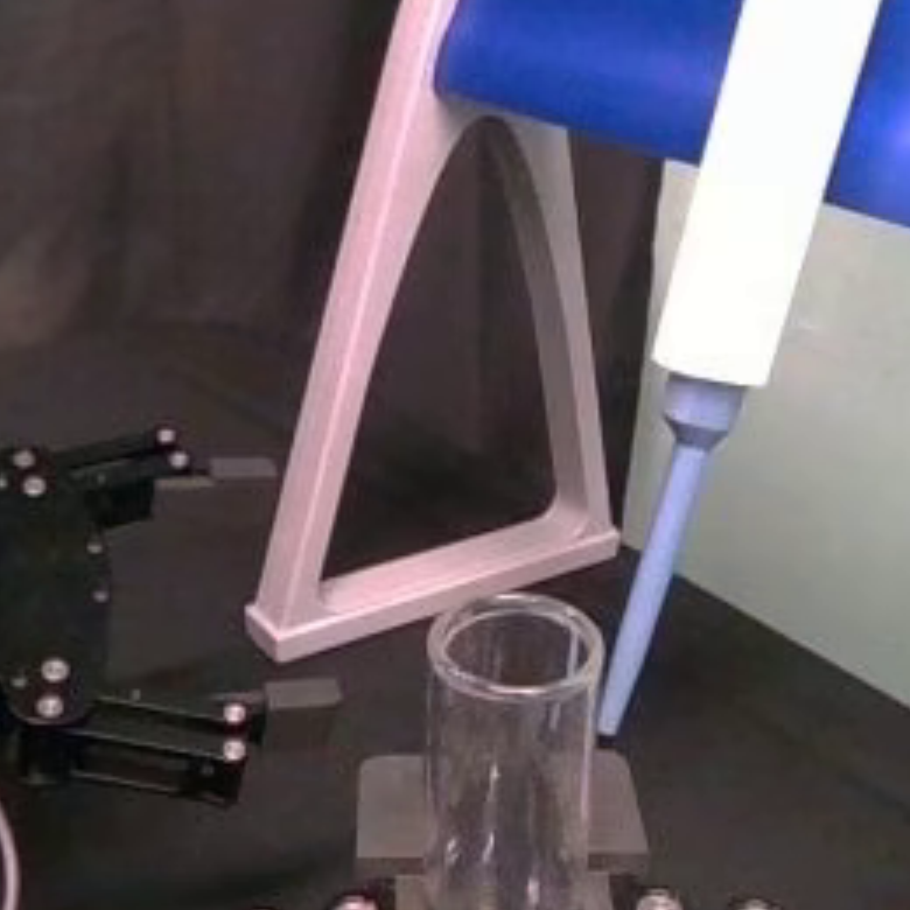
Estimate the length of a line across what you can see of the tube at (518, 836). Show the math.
Actual span ≈ 1.6 cm
Edges: (432, 835), (586, 838)
Span in pixels = √((586 − 432)² + (838 − 835)²) = 154 px
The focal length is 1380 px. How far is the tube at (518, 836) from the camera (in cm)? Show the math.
Distance = focal length × actual span / span in pixels = 1380 × 1.6 / 154 = 14.3 cm
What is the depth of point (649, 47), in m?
0.377
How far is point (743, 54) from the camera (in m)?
0.314
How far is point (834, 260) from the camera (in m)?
0.832
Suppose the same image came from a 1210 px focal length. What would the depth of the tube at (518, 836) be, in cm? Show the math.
Distance = focal length × actual span / span in pixels = 1210 × 1.6 / 154 = 12.6 cm
